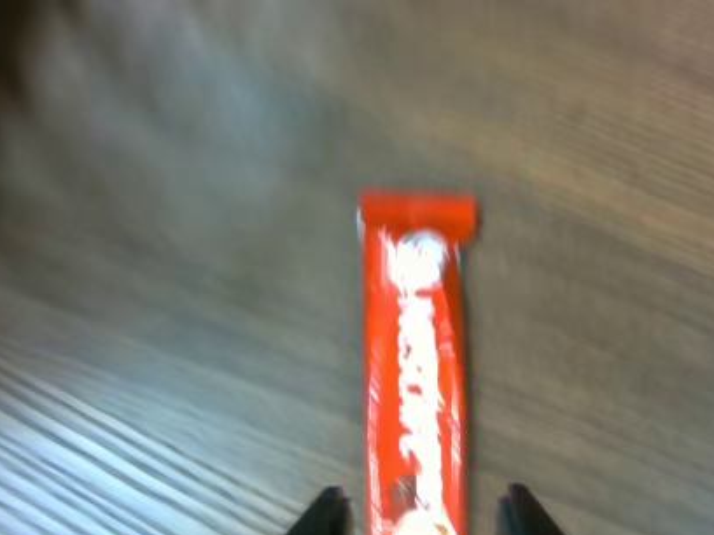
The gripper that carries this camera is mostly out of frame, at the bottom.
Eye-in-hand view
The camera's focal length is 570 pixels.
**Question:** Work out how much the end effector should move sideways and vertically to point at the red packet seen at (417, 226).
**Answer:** 0.3 cm left; 2.0 cm up

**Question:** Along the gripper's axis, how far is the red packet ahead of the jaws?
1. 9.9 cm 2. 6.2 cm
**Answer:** 1. 9.9 cm

